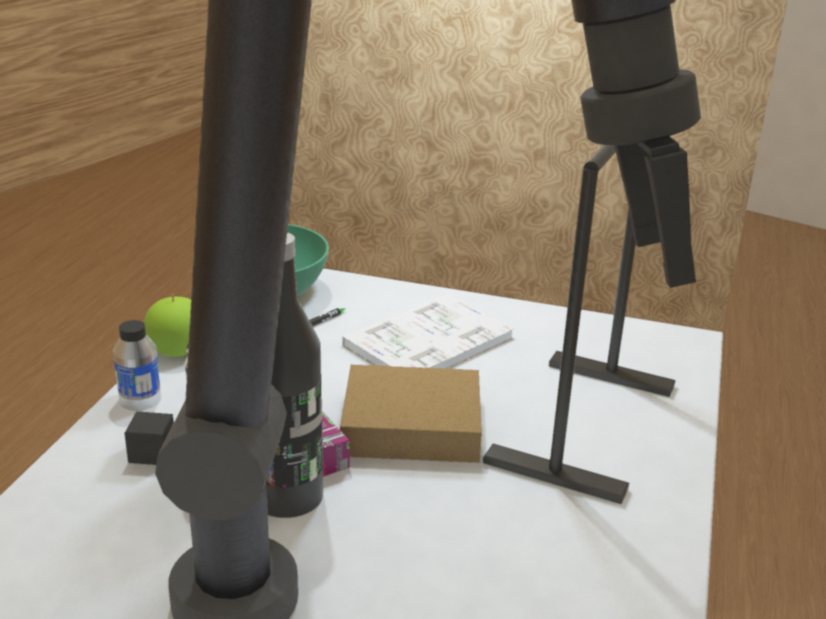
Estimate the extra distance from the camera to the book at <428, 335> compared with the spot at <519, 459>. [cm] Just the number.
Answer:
23.2
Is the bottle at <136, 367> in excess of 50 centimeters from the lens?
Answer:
Yep.
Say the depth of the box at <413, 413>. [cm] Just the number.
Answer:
116.3
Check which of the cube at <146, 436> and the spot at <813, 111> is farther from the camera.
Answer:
spot at <813, 111>
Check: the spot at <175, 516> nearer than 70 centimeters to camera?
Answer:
Nope.
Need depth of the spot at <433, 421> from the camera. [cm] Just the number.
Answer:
115.0
